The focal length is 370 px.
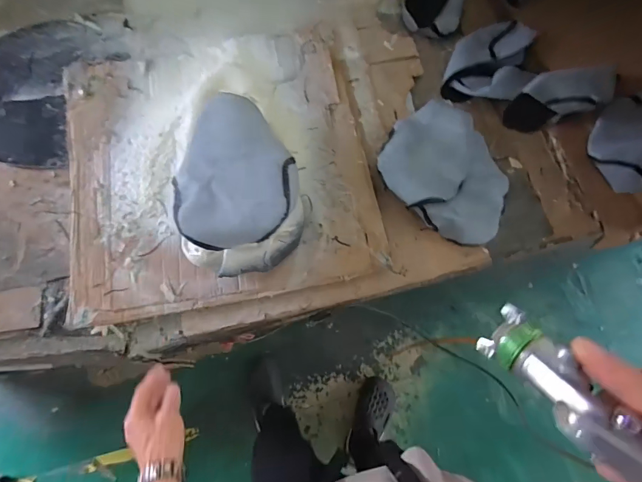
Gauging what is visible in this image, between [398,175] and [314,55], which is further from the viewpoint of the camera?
[314,55]

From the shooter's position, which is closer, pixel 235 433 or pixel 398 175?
pixel 398 175

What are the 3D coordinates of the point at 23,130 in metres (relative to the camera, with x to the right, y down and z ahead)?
(-0.610, -0.228, 0.761)

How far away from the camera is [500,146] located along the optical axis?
2.632 feet

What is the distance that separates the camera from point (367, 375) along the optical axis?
1.366 meters

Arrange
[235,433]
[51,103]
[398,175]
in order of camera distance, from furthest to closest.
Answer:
[235,433] > [51,103] > [398,175]

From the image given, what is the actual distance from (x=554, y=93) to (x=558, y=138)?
0.111m

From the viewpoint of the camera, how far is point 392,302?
1382 mm

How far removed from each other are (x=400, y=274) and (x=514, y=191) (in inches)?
12.36

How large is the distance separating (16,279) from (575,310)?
1761 mm

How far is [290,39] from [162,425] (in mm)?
775

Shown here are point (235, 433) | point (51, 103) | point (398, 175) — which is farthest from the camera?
point (235, 433)

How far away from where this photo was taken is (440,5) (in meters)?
0.830

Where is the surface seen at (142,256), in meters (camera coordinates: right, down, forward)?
(-0.337, 0.029, 0.706)

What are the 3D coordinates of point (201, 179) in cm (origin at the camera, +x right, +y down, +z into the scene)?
(-18.2, -9.6, 56.5)

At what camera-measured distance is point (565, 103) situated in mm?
785

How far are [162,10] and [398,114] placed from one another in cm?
58.5

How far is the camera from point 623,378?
173 millimetres

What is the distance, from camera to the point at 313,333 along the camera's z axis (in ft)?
4.573

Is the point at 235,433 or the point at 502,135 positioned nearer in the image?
the point at 502,135

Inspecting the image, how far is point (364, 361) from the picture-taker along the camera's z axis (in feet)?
4.513

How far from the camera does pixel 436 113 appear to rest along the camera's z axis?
2.628 feet

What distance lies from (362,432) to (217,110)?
1.124 m
